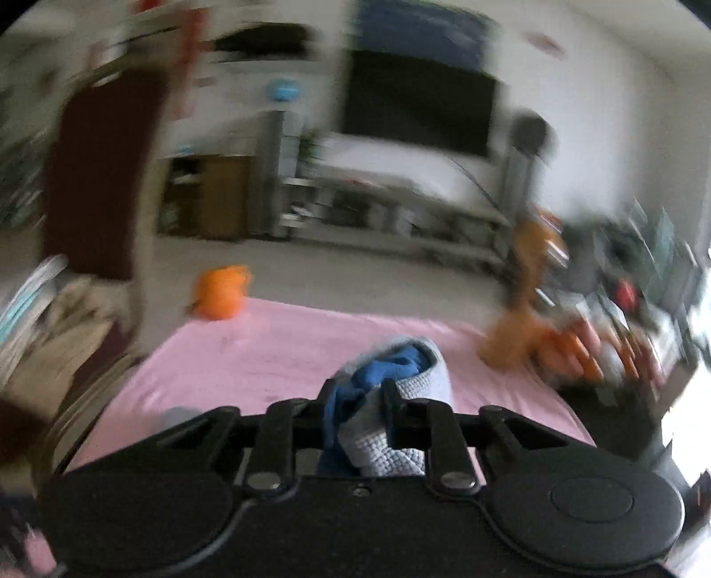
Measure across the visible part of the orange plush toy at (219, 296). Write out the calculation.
Physical size ~ 10.1 cm
Edges: (213, 321), (227, 265)
Size in pixels = sqrt((227 - 213)**2 + (321 - 265)**2) = 58 px
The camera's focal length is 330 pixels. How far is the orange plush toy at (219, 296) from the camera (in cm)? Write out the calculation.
Depth = focal length * physical size / size in pixels = 330 * 10.1 / 58 = 57.5 cm
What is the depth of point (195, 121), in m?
2.12
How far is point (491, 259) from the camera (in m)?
2.39
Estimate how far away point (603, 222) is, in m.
2.23
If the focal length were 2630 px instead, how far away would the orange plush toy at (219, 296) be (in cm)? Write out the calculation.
Depth = focal length * physical size / size in pixels = 2630 * 10.1 / 58 = 458.0 cm
